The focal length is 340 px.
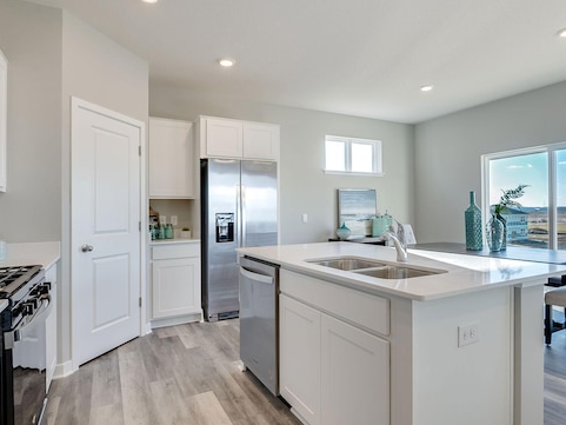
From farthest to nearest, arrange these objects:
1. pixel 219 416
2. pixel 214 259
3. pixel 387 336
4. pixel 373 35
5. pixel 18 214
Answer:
1. pixel 214 259
2. pixel 373 35
3. pixel 18 214
4. pixel 219 416
5. pixel 387 336

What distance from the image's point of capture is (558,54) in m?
3.47

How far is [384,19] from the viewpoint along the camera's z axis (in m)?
2.83

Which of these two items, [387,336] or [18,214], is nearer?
[387,336]

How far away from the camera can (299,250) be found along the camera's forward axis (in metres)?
2.60

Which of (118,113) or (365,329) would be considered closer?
(365,329)

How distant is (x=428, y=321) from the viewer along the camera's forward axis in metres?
1.27

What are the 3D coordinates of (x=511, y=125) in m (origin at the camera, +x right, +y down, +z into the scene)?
(3.22, -1.22, 4.77)

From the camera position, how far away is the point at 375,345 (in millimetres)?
1373

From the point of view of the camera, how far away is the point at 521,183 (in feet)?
15.7

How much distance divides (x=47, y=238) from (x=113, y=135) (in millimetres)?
1062

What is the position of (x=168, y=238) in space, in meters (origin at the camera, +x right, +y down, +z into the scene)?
(-1.37, 0.32, 4.11)

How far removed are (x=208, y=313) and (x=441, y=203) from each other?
431 cm

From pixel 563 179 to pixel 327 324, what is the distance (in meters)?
4.40

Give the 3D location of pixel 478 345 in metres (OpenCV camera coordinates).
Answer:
(0.82, 0.56, 1.41)

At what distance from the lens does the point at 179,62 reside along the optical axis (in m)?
3.63

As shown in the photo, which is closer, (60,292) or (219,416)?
(219,416)

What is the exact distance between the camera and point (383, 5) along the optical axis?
8.66 feet

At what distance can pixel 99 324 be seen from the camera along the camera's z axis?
294cm

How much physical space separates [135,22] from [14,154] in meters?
1.42

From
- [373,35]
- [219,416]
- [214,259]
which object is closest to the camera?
[219,416]

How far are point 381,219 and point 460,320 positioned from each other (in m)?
4.41

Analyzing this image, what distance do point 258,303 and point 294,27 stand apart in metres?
2.33
